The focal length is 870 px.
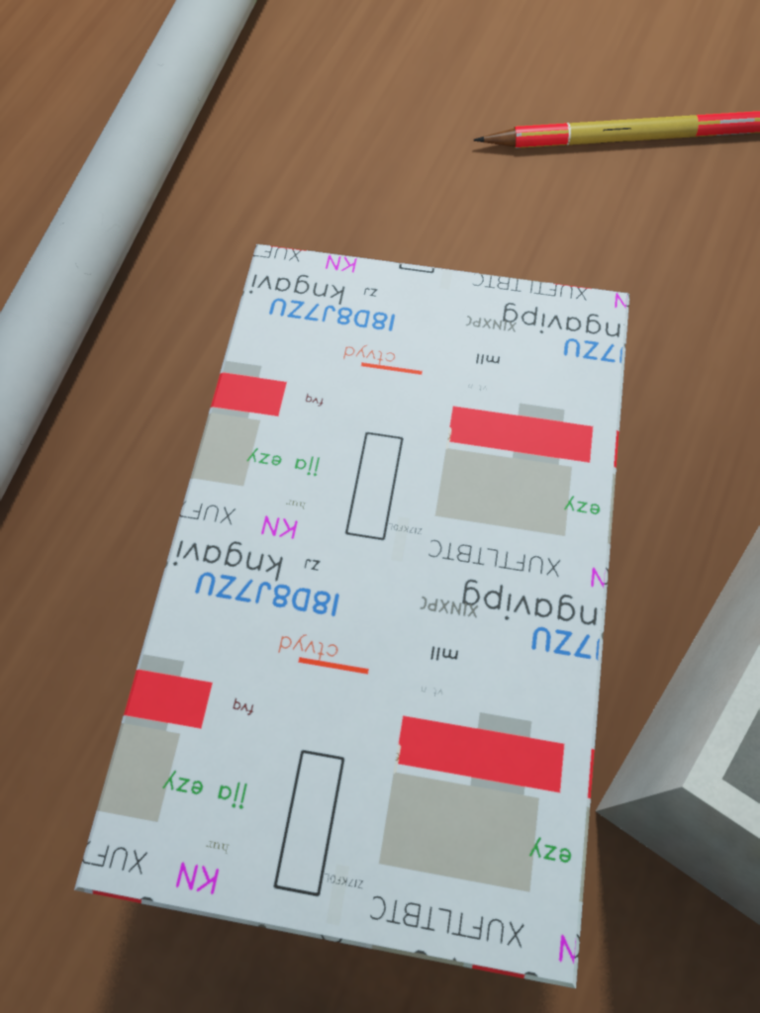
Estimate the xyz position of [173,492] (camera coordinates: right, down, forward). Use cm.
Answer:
(-6.4, -0.4, 26.8)

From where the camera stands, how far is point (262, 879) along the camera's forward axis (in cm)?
16.7

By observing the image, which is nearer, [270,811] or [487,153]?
[270,811]

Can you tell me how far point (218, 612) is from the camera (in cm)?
18.8

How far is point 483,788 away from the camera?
0.17 m

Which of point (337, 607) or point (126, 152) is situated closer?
point (337, 607)

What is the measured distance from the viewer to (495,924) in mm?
164

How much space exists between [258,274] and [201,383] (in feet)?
0.23

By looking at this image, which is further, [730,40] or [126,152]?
[730,40]

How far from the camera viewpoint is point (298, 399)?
20.7cm

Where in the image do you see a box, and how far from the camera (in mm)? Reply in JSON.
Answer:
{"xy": [382, 621], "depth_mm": 186}

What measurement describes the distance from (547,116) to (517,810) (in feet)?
0.85

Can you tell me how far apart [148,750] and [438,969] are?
9.9 cm

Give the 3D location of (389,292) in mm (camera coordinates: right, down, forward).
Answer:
(2, -54, 219)

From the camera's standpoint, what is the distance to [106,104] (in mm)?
330

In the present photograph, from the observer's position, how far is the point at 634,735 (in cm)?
23.8

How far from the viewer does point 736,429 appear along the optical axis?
10.77 inches

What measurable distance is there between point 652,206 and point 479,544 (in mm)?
179
